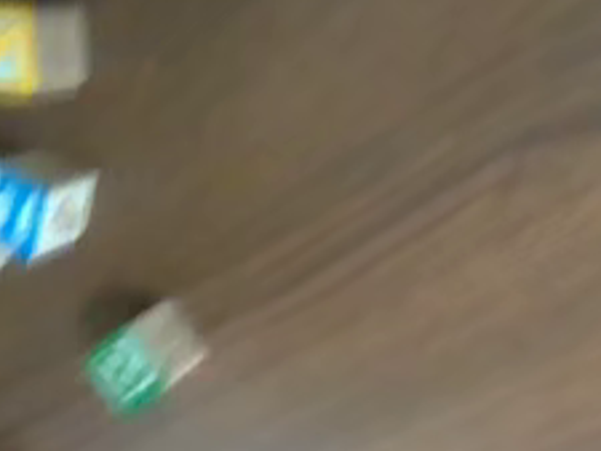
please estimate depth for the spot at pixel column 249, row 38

about 33.0 centimetres

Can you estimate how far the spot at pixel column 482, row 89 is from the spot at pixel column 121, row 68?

about 14.6 centimetres

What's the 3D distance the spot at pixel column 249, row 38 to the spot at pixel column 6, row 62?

about 9.1 centimetres

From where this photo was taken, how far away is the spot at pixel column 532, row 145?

about 29.6 centimetres

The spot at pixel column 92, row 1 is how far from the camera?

about 35.4 centimetres

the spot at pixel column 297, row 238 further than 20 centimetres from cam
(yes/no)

yes

